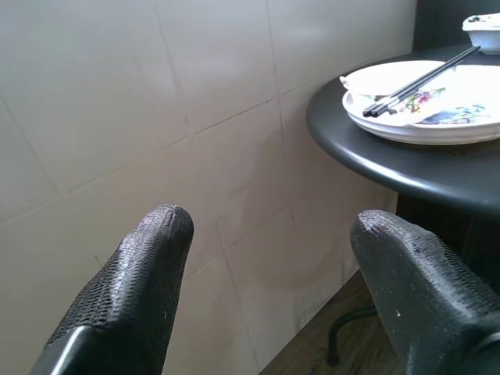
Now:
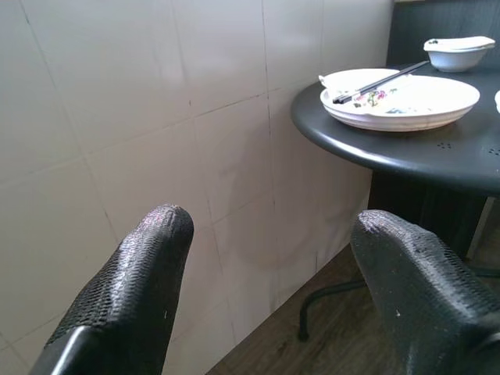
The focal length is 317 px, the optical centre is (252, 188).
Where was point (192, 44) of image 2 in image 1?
[183, 49]
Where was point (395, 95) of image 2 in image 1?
[443, 96]
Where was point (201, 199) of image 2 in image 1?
[209, 226]
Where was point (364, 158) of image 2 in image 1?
[408, 186]
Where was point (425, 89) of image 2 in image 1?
[476, 82]
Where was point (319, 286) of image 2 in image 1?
[348, 300]
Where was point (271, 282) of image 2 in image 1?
[295, 302]
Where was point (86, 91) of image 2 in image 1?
[54, 120]
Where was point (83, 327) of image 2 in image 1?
on the gripper
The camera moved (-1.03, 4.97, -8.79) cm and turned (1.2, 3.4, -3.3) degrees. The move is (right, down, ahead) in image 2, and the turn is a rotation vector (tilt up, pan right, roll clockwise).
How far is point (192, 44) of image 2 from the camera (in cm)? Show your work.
Match in image 1: (183, 49)
Lens distortion: small
Corrected for the turn = (183, 49) rotated by (-1.2, -3.4, 3.3) degrees = (172, 51)
Parallax in x = 172 - 192 = -20 px
Pixels from centre = 172 - 252 = -80 px
Depth = (focal length × move right - pixels from centre × move ahead) / parallax = (317 × (-1.03) - (-80) × (-8.79)) / (-20) = (-326.51 - 703.2) / (-20) = -1029.71 / (-20) = 51.5 cm
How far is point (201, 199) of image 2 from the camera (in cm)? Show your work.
Match in image 1: (209, 226)
Lens distortion: small
Corrected for the turn = (209, 226) rotated by (-1.2, -3.4, 3.3) degrees = (187, 230)
Parallax in y = 230 - 199 = 31 px
Pixels from centre = 230 - 188 = 42 px
Depth = (focal length × move down - pixels from centre × move ahead) / parallax = (317 × 4.97 - 42 × (-8.79)) / 31 = (1575.49 - (-369.18)) / 31 = 1944.67 / 31 = 62.7 cm
